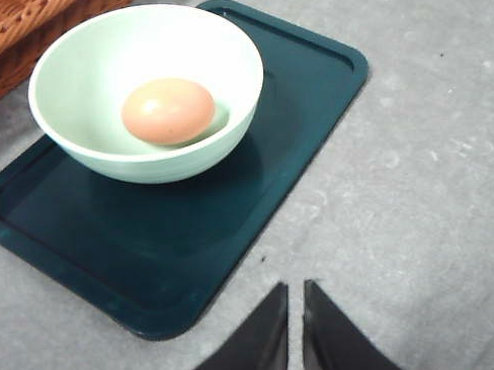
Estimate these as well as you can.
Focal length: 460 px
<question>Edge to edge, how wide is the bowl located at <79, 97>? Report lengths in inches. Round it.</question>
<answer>The bowl located at <79, 97>: about 5 inches.</answer>
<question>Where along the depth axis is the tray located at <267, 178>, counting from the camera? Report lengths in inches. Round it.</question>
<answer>Looks like 12 inches.</answer>
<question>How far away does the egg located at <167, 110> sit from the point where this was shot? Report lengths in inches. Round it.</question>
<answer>Its depth is about 11 inches.</answer>
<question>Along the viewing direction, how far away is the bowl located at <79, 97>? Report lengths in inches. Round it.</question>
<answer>Around 12 inches.</answer>
